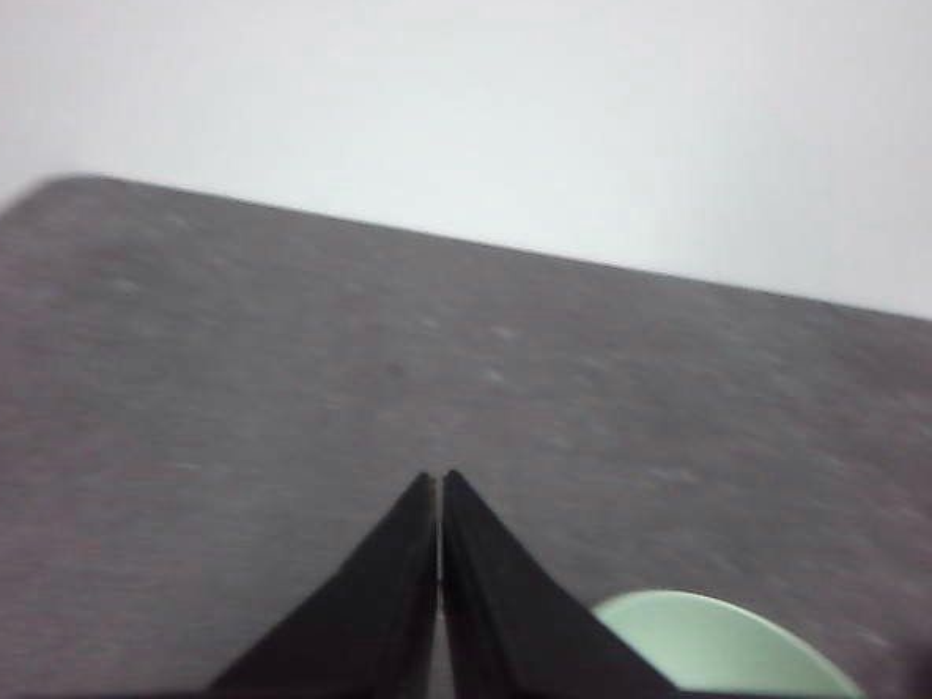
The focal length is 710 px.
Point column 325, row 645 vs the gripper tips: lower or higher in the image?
lower

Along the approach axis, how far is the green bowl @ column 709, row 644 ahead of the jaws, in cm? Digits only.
14.0

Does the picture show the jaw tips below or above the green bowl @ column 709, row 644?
above

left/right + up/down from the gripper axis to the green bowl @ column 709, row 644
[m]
0.117 right; 0.171 down

